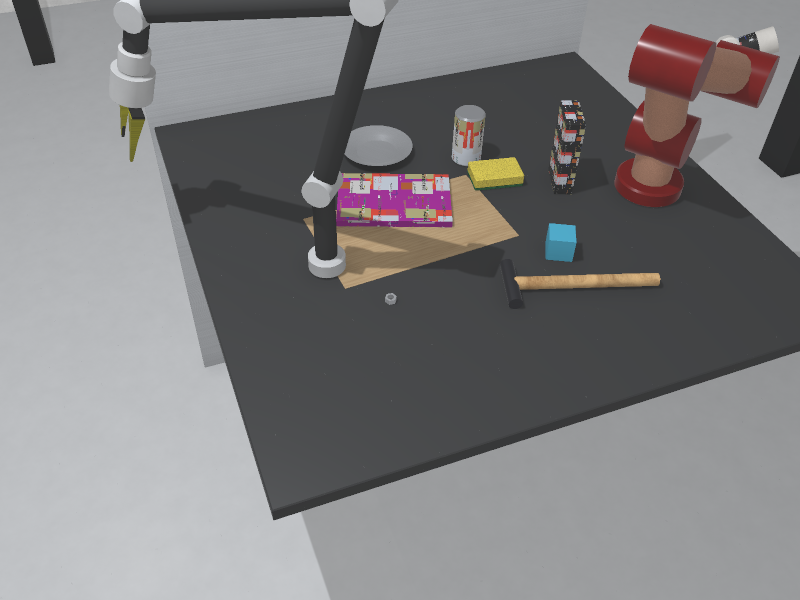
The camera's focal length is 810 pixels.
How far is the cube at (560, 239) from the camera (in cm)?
157.5
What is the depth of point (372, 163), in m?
1.803
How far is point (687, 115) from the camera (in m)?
1.628
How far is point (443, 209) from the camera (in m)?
1.678
